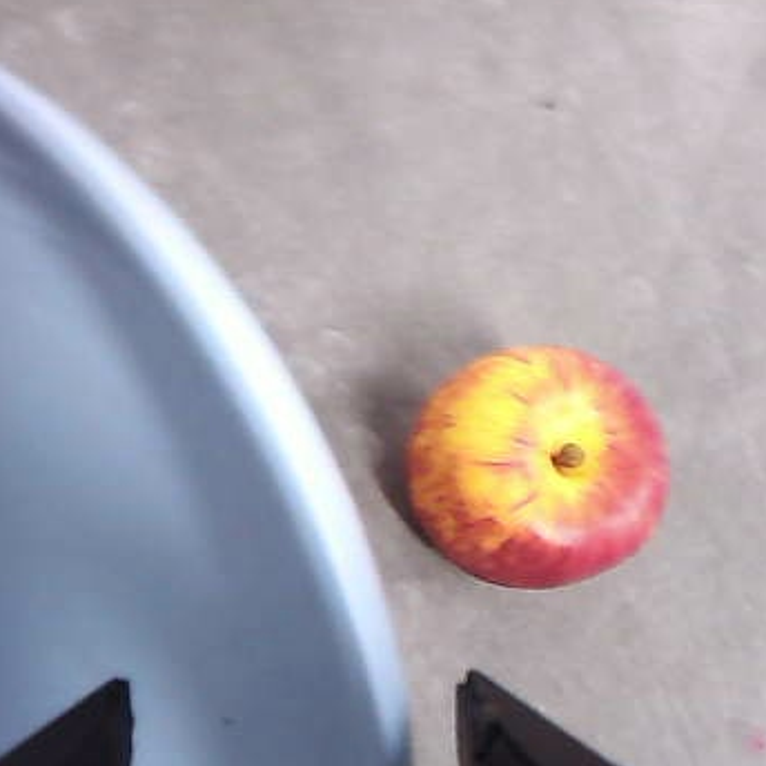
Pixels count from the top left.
Operator: Is the apple more than 2 in wide, edge to edge? Answer yes or no.
Robot: yes
Operator: Looking at this photo, what's the depth of the apple, in inches?
Robot: 11.2 in
